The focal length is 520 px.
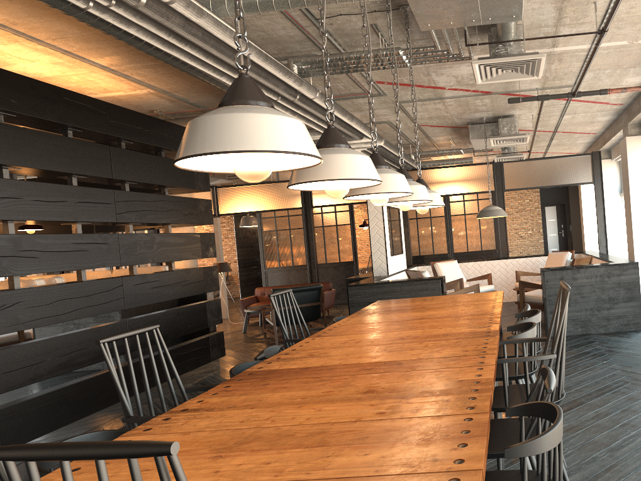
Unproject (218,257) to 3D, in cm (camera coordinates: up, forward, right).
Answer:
(-36, 1194, -197)

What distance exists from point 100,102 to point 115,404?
2613mm

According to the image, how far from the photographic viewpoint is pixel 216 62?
4270mm

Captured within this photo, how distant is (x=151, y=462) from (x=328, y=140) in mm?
1175

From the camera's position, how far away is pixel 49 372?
4.62 m

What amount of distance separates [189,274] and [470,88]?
380 cm

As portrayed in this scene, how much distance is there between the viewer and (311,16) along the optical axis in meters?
4.27

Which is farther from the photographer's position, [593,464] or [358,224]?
[358,224]

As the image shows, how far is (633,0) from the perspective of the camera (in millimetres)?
3703

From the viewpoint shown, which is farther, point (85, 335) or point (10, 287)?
point (85, 335)

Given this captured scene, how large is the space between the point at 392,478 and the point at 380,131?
308 inches

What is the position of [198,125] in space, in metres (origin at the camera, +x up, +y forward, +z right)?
(0.27, 1.40, -0.27)

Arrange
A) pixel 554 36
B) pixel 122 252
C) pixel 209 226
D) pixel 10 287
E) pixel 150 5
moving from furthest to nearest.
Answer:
pixel 209 226 → pixel 122 252 → pixel 10 287 → pixel 554 36 → pixel 150 5

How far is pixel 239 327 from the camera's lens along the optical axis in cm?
1021

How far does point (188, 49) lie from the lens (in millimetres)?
3987

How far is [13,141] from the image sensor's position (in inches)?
179

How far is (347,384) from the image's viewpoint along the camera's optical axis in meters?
2.06

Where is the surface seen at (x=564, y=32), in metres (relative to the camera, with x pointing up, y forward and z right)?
(1.92, 4.39, 2.15)

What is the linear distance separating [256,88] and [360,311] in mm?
2907

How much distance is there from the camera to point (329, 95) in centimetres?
649

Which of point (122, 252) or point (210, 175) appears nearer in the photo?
point (122, 252)

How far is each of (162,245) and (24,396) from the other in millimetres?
1844

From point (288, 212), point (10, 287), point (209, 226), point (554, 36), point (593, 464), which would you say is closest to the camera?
point (593, 464)
